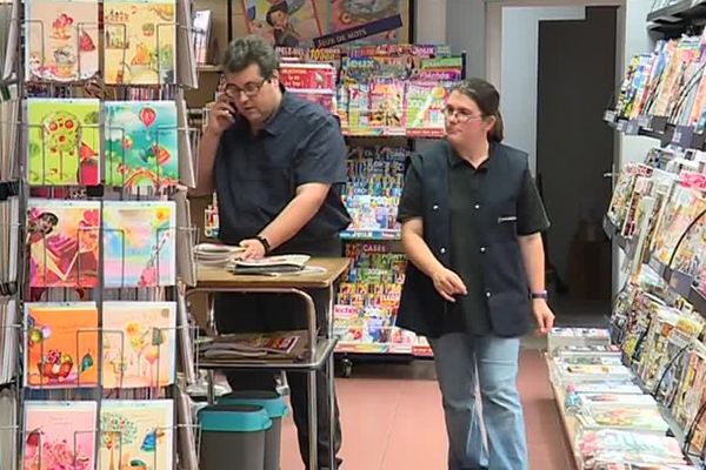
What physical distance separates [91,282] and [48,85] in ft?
1.69

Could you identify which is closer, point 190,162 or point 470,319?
point 190,162

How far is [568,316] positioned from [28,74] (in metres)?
10.3

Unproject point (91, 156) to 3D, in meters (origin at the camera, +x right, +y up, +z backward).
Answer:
(-0.63, 0.19, -4.39)

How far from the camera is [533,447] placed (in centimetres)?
837

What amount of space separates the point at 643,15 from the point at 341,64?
2.08 m

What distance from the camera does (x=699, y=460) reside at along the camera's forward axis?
6027 millimetres

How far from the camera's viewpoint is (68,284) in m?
4.42

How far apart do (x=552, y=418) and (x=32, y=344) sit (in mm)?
5138

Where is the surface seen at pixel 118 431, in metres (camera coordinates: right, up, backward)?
(-0.57, -0.48, -4.46)

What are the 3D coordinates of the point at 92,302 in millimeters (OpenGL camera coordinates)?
(-637, -165, -4457)

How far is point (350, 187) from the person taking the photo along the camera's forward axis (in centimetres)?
1102

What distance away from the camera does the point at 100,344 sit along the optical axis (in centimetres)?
442

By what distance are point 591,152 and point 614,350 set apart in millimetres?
6668

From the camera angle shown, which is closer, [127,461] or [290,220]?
[127,461]

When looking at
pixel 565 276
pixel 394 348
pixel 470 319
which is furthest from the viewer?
pixel 565 276

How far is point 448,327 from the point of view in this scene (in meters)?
6.43

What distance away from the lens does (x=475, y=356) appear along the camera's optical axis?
258 inches

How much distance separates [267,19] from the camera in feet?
37.5

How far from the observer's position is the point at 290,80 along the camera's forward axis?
367 inches

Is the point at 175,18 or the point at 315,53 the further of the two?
the point at 315,53

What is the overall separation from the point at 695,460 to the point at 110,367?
7.88ft

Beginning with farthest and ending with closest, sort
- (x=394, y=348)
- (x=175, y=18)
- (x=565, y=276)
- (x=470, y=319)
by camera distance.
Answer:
(x=565, y=276)
(x=394, y=348)
(x=470, y=319)
(x=175, y=18)
